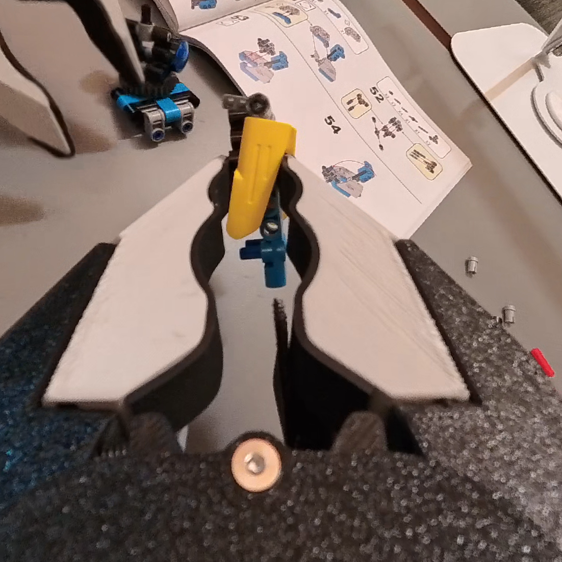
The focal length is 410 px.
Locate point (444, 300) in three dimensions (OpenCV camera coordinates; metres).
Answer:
(0.032, 0.002, 0.084)

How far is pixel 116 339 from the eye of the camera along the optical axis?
74 millimetres

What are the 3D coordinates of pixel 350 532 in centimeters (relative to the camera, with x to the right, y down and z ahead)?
(0.8, 2.7, 5.3)

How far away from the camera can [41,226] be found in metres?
0.170

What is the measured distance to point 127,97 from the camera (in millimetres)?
188

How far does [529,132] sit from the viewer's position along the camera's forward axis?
332mm

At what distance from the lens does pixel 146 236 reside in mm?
94

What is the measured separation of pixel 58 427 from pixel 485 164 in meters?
0.321

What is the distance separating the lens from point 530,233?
29.6cm

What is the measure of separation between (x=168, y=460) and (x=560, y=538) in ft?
0.156

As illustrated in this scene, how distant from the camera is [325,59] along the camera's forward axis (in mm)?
252

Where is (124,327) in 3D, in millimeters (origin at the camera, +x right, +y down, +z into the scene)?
(-28, 7, 76)

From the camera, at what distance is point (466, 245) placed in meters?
0.268

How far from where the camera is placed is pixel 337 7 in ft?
0.877
